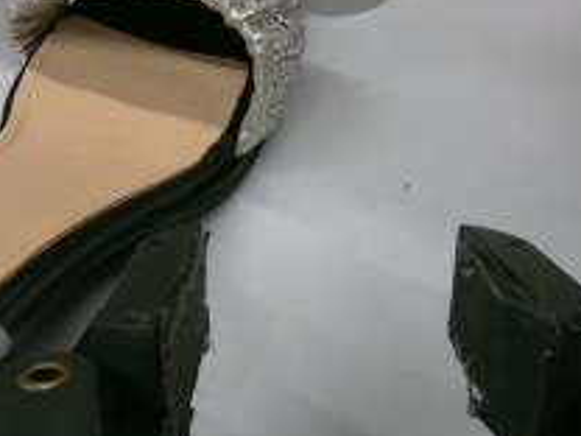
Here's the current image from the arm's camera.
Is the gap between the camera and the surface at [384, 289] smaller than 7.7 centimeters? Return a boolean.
False
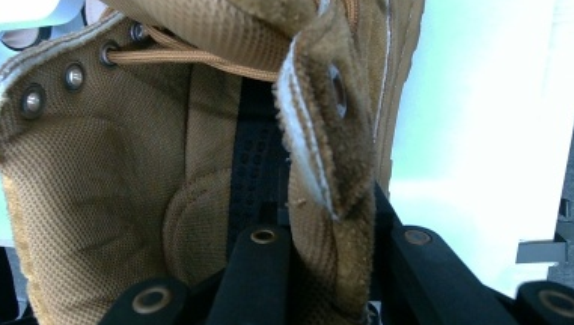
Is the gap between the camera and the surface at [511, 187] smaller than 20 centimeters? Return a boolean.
False
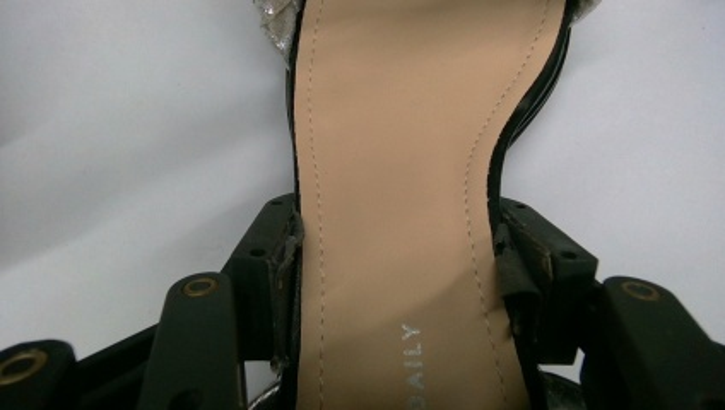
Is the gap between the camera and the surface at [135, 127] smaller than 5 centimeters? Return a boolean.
False
